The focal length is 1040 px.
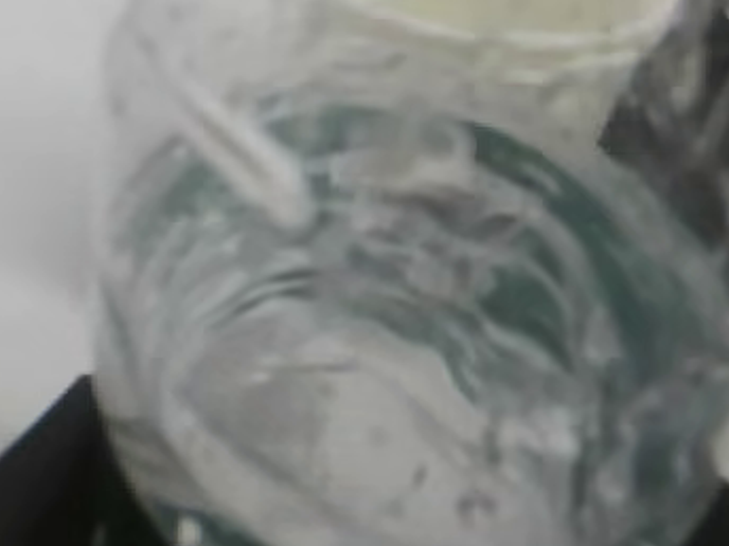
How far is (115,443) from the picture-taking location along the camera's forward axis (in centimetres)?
10.0

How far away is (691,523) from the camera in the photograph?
0.300ft

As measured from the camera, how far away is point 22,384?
0.681ft

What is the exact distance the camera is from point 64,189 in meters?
0.254

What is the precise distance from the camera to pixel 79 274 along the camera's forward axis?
232 mm

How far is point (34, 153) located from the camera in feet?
0.861

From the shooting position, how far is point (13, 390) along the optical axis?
0.206 metres
